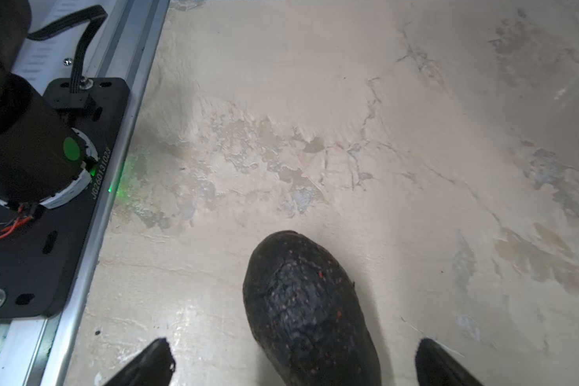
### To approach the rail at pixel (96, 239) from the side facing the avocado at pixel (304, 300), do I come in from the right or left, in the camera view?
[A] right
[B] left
A

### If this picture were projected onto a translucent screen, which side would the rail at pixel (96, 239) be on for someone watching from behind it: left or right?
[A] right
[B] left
A

